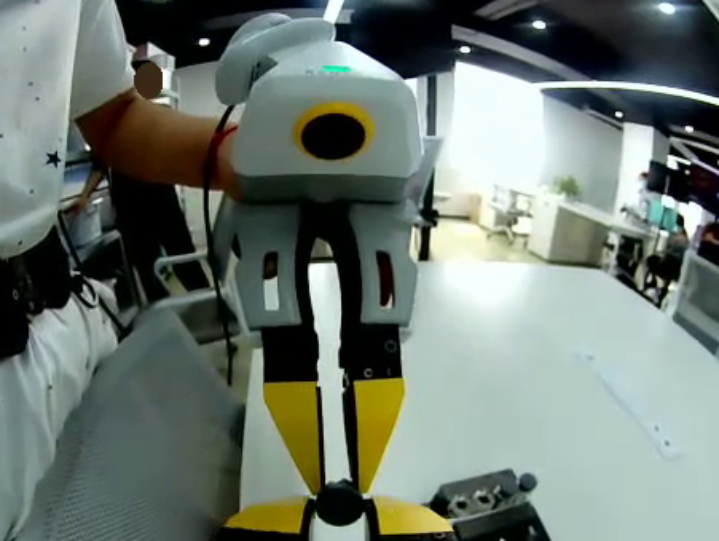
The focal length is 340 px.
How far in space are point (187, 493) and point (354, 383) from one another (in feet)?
0.814

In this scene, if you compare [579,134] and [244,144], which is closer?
[244,144]

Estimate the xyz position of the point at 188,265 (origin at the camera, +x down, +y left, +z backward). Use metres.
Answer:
(-0.057, 0.937, -1.711)

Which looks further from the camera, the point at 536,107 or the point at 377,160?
the point at 536,107

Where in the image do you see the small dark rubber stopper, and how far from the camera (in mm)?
[340, 503], 100 mm

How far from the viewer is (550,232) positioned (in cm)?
363.0

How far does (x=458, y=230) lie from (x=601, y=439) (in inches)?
178.32

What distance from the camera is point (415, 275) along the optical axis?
0.479 feet

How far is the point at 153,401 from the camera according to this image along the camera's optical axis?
26.8 centimetres

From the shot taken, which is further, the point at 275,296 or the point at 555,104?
the point at 555,104

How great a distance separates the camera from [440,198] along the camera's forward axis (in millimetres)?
2430

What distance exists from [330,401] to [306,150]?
1.196ft

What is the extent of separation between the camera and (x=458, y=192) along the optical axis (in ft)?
16.074

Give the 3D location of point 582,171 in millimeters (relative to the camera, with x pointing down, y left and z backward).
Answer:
(-1846, -3725, -4648)

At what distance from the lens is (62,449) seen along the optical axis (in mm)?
149

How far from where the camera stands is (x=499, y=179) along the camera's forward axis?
478.9 cm

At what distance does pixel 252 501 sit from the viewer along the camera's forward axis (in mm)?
261

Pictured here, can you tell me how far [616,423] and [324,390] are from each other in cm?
45.7
